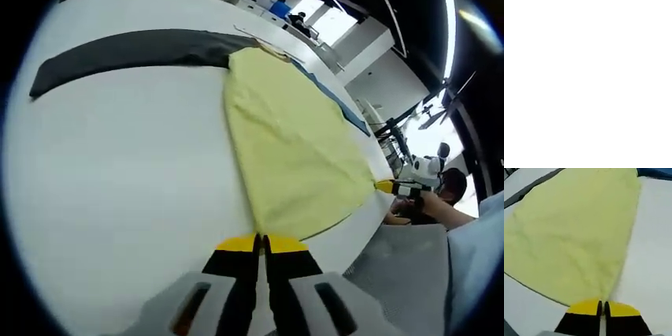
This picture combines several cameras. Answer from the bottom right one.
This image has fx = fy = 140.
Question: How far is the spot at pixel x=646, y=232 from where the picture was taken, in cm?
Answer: 14.6cm

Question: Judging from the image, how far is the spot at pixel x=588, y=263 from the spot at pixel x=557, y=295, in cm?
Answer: 5.3cm

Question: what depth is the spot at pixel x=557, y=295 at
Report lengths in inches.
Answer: 5.9in

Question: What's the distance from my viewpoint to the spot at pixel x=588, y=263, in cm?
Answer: 15.5cm

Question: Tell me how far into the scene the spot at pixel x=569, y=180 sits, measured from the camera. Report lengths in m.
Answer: 0.314m

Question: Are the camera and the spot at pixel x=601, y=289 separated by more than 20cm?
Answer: Nope

